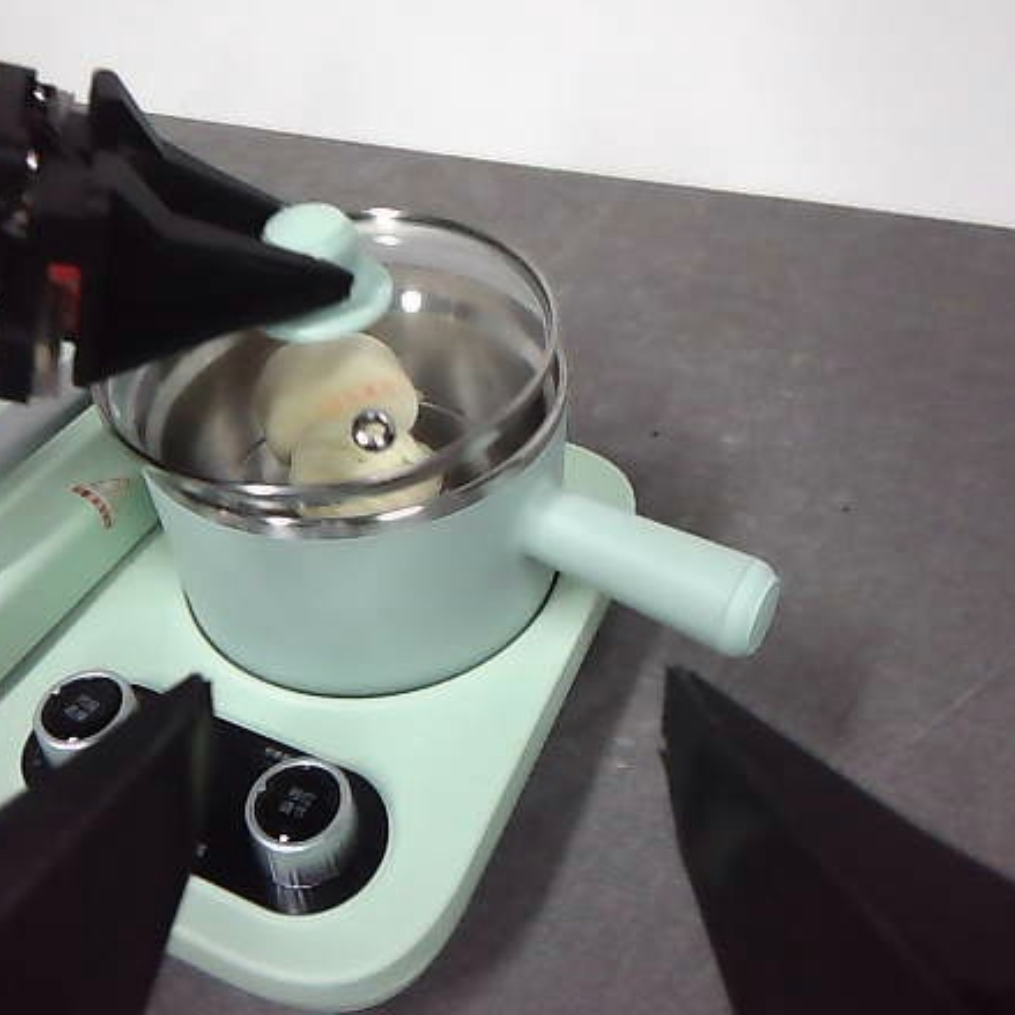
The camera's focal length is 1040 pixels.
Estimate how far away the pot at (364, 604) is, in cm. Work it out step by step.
Actual size ~ 14.6 cm
Edges: (225, 650), (565, 427)
Size in the image = sqrt((565 - 225)**2 + (650 - 427)**2) = 407 px
Distance from the camera = focal length * actual size / size in the image = 1040 * 14.6 / 407 = 37.3 cm
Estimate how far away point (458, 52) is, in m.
0.803
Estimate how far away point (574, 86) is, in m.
0.780
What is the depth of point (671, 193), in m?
0.773
